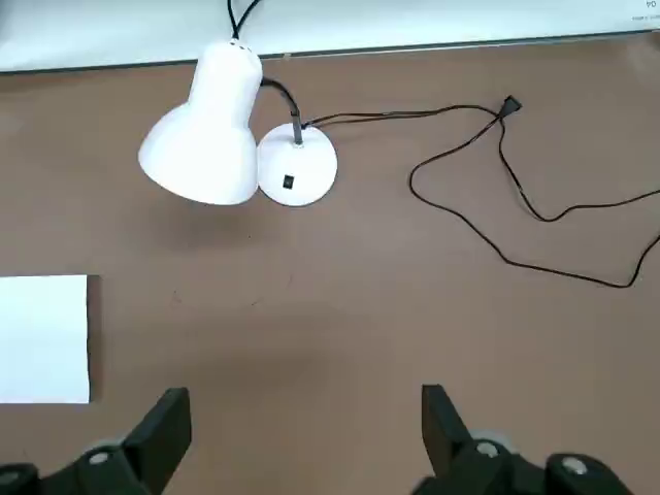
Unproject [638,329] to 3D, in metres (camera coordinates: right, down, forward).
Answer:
(0.514, 0.134, 0.662)

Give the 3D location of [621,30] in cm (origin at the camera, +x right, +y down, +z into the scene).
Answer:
(49.6, -37.5, 68.0)

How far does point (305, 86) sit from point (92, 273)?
48.4 cm

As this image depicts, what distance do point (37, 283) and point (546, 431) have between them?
2.897 feet

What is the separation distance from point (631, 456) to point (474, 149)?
22.38 inches

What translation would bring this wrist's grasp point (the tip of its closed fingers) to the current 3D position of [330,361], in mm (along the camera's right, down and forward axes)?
(7, 131, 506)

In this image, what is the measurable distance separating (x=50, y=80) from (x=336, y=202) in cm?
54.1

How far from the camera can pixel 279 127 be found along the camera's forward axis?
65.8 centimetres

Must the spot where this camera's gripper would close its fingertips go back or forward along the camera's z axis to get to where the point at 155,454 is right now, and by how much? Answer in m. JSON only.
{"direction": "back", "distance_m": 0.044}

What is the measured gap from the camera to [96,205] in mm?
676

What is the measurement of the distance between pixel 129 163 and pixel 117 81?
0.145 m

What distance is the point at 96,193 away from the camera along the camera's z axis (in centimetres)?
67.7

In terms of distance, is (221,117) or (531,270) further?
(531,270)

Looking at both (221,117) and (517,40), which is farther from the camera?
(517,40)

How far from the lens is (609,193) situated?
672mm

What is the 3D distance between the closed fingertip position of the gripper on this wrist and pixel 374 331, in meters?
0.521

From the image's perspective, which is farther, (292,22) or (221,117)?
(292,22)

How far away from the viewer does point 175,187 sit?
13.35 inches

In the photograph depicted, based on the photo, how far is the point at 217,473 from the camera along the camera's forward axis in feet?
2.138

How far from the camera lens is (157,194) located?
2.219ft

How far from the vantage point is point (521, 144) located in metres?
0.678

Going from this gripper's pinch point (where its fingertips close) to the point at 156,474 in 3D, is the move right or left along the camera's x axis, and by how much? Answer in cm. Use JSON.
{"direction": "left", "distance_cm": 4.1}

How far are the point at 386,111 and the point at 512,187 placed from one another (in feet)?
0.817

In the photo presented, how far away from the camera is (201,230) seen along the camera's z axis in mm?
673

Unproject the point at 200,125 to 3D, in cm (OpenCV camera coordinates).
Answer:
(-11.1, -10.5, 33.8)
